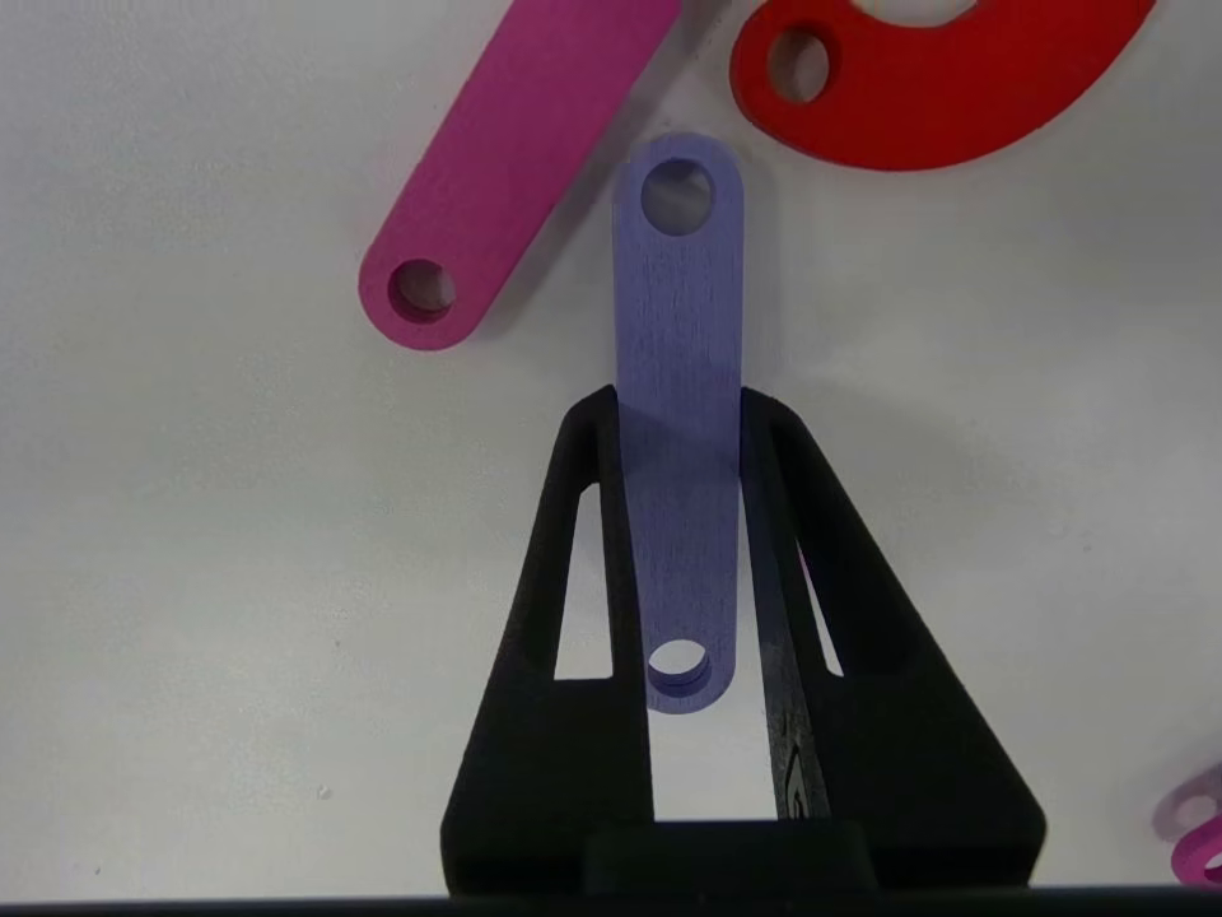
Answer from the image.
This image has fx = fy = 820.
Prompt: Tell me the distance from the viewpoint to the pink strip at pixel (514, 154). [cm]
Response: Estimated at 11.0 centimeters.

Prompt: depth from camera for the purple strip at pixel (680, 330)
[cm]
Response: Around 11.2 centimeters.

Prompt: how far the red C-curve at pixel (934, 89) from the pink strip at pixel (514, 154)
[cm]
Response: About 5.9 centimeters.

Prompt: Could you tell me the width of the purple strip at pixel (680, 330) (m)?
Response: Maybe 0.017 meters.

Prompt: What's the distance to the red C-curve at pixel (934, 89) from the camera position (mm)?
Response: 113 millimeters or so.

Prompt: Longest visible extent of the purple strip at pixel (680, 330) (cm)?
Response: About 8.6 centimeters.

